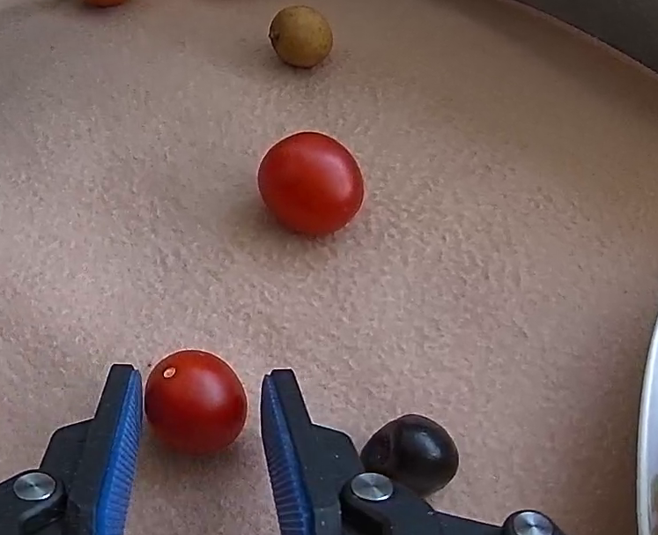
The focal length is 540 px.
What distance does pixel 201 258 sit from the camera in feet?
0.539

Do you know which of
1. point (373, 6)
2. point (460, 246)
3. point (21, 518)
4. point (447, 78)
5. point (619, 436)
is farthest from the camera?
point (373, 6)

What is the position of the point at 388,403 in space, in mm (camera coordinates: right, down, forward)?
(17, 37, 147)

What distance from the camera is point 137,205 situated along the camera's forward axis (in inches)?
6.78

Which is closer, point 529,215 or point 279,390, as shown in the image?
point 279,390

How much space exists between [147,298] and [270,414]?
0.065 metres

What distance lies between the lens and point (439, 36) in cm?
25.1

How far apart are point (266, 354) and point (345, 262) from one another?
40 mm

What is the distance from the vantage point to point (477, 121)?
0.218 metres

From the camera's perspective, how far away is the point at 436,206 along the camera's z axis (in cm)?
18.8

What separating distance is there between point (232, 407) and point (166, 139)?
0.113 m

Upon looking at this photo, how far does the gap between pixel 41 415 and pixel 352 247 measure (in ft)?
0.349

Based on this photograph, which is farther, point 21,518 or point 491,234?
point 491,234

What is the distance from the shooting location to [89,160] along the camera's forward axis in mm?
180

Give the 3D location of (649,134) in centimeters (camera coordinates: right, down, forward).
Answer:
(16.3, -6.1, 23.0)

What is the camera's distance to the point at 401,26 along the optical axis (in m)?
0.252

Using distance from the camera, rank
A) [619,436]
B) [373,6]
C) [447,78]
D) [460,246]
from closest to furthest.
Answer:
[619,436]
[460,246]
[447,78]
[373,6]

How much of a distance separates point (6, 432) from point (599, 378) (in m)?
0.178

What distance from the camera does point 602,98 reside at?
23.9 centimetres

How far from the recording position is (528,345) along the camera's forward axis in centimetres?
16.3

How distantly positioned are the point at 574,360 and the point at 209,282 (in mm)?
119

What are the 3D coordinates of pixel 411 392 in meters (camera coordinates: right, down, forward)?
(0.024, 0.035, 0.150)
